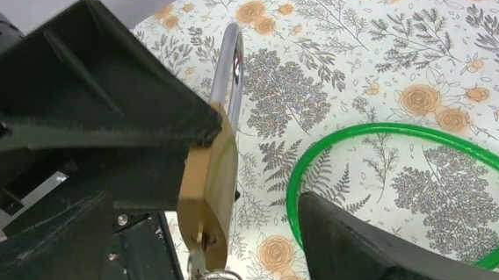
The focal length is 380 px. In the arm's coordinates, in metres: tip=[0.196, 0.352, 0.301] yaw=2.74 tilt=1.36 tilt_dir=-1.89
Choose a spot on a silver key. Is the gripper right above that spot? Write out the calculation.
Silver key: pixel (195, 269)
Spot straight below the gripper: (205, 199)
Gap right in the picture ≈ -0.007 m
Gap up in the picture ≈ -0.026 m
Picture right, in the arm's axes = (cos(yaw), sin(yaw)) = (cos(2.74), sin(2.74)) = (-0.920, 0.391)
Picture up, in the arm's axes = (-sin(yaw), cos(yaw)) = (-0.391, -0.920)
Move = gap right * picture right + gap up * picture up = -0.007 * (-0.920, 0.391) + (-0.026) * (-0.391, -0.920) = (0.017, 0.021) m
Goal = tip + move = (0.196, 0.352) + (0.017, 0.021) = (0.213, 0.373) m
Distance to move = sqrt(0.017^2 + 0.021^2) = 0.027 m
Lined up (within 0.02 m)? 0.027 >= 0.02, so no
